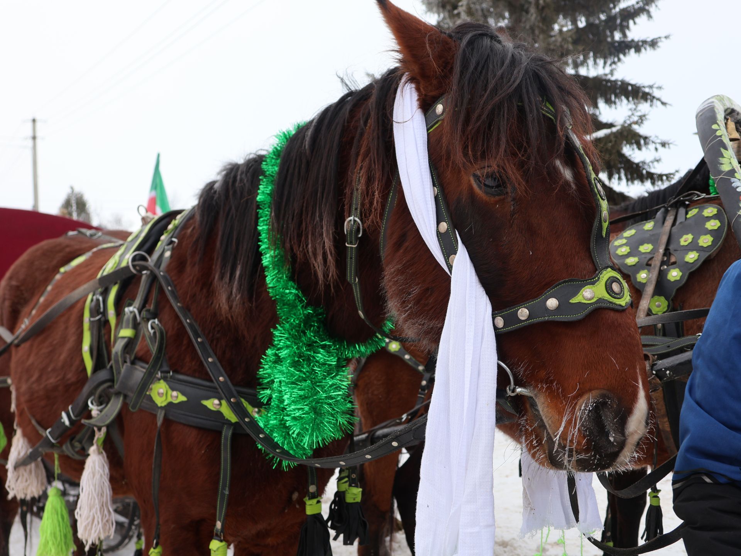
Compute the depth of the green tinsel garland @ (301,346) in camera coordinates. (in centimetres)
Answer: 169 cm
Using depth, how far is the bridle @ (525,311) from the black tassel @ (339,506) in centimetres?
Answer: 82 cm
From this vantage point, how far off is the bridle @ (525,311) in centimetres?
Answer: 138 cm
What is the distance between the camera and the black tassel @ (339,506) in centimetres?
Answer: 194 cm
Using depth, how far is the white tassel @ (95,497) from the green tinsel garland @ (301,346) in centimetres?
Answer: 64 cm
